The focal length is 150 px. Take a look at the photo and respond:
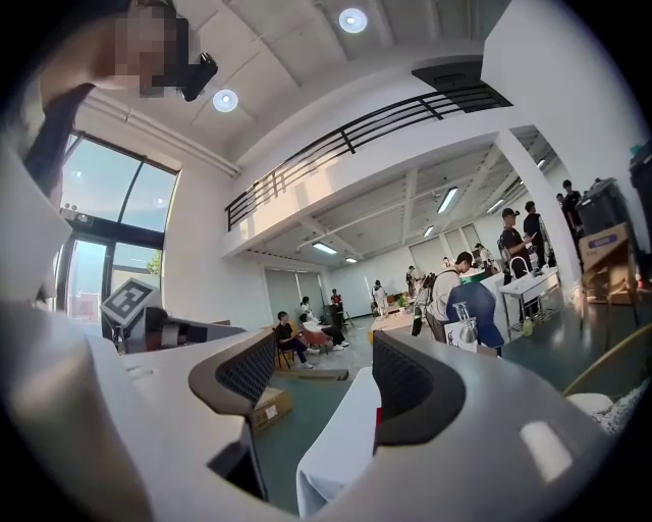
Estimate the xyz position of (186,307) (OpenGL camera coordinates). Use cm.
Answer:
(-234.4, -86.5, -206.7)

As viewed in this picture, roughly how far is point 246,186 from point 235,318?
2.992m

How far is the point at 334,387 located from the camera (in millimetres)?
1575

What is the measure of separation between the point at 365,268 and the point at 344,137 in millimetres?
4136

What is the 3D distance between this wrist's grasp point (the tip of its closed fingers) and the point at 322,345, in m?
4.224

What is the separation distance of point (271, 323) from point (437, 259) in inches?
205.77

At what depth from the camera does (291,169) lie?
262.0cm

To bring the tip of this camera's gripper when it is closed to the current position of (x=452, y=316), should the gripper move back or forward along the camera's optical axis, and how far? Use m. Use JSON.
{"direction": "forward", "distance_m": 0.904}

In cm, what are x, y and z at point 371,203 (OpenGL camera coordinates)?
(93.6, 105.1, -285.9)

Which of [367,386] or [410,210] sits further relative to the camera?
[410,210]

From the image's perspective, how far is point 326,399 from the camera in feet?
4.439

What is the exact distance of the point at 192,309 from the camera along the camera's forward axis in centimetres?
213.6

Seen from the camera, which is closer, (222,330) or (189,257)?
(222,330)

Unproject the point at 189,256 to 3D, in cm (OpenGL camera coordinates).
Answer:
(-249.5, 1.2, -235.7)

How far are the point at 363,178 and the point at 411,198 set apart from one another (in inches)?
56.07

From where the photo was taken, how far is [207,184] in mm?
2935

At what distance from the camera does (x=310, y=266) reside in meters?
5.699

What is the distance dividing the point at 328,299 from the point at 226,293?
3414 mm

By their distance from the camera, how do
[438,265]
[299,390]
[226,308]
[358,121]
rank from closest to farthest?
[299,390] < [358,121] < [226,308] < [438,265]

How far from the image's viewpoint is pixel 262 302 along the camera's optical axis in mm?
3660

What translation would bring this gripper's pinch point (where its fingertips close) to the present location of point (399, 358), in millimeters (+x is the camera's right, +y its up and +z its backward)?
(45, 2, 42)

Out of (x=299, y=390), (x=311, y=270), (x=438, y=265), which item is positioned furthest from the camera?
(x=311, y=270)

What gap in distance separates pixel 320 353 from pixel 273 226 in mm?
3102

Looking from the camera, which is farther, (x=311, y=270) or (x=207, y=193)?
(x=311, y=270)

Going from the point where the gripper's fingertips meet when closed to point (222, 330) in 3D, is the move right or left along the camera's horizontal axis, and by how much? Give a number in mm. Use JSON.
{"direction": "left", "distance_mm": 110}

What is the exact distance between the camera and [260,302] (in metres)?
3.599

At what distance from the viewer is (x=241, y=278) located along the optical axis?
3337 mm
